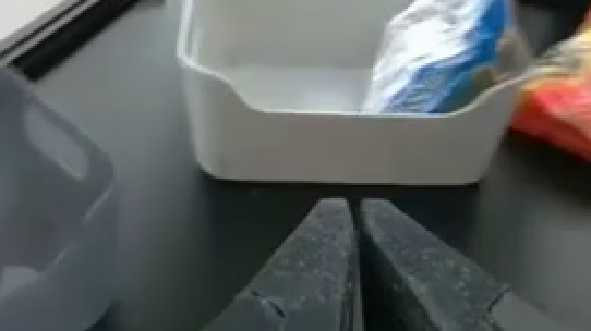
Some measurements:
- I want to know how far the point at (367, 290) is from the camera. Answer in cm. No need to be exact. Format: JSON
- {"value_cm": 9}
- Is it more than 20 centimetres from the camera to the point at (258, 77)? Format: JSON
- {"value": true}
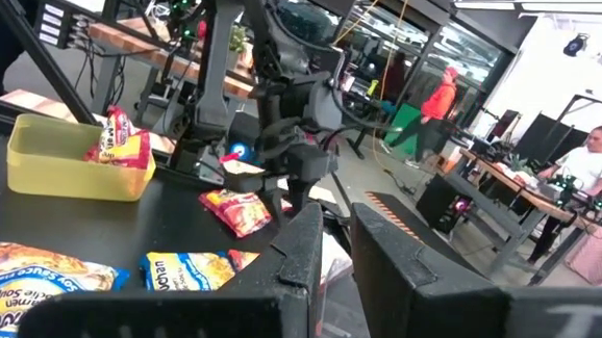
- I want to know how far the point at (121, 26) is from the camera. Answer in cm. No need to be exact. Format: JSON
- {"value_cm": 171}
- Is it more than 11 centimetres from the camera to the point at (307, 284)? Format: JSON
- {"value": false}
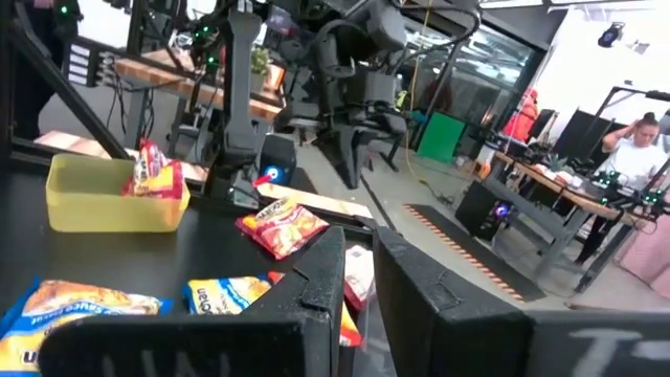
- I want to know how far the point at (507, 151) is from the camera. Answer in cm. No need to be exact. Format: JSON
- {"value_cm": 378}
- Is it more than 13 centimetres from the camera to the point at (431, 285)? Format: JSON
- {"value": false}
